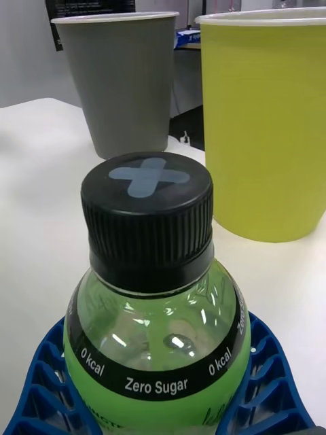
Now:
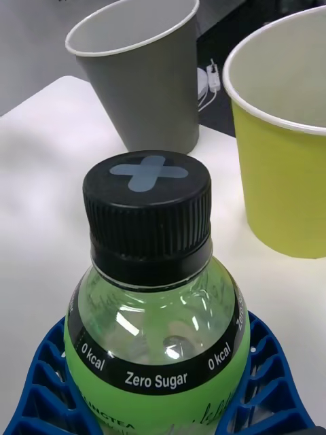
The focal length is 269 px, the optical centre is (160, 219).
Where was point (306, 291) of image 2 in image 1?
[269, 270]
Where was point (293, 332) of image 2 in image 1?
[254, 307]
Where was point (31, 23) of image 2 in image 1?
[26, 66]
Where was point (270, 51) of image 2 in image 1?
hidden
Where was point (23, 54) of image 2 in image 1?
[11, 88]
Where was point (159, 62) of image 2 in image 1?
[139, 42]
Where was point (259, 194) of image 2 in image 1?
[223, 149]
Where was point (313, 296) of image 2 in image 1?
[276, 274]
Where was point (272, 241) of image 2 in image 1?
[234, 219]
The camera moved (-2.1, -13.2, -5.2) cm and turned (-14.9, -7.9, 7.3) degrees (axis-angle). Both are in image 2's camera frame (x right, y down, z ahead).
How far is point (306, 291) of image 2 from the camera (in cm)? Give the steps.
In image 1: (269, 270)
Lens distortion: small
Corrected for the turn = (269, 270) rotated by (14.9, 7.9, -7.3) degrees = (315, 183)
Disparity in y = 183 - 291 = -108 px
Pixels from centre = 183 - 219 = -36 px
Depth = (focal length * move down - pixels from centre * move ahead) / disparity = (269 * (-13.2) - (-36) * (-5.2)) / (-108) = (-3550.8 - 187.2) / (-108) = -3738 / (-108) = 34.6 cm
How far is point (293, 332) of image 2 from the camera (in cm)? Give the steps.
In image 1: (254, 307)
Lens distortion: small
Corrected for the turn = (254, 307) rotated by (14.9, 7.9, -7.3) degrees = (299, 222)
Disparity in y = 222 - 332 = -110 px
Pixels from centre = 222 - 219 = 3 px
Depth = (focal length * move down - pixels from centre * move ahead) / disparity = (269 * (-13.2) - 3 * (-5.2)) / (-110) = (-3550.8 - (-15.6)) / (-110) = -3535.2 / (-110) = 32.1 cm
